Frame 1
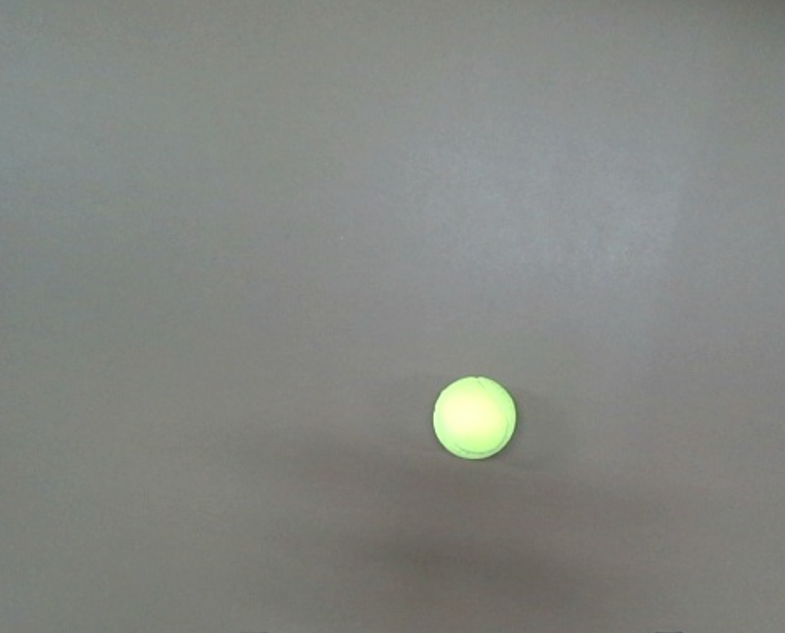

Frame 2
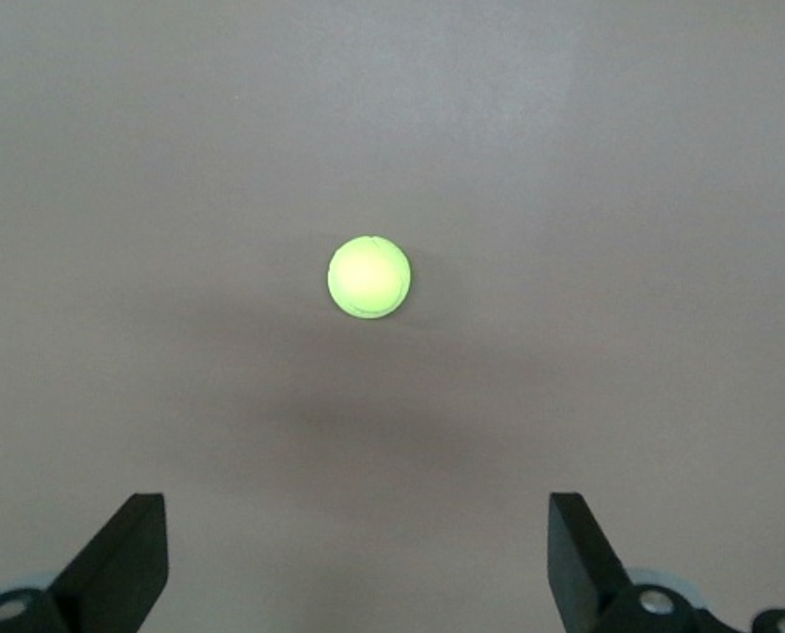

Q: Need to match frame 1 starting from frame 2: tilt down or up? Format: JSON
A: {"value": "up"}
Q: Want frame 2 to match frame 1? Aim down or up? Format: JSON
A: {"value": "up"}
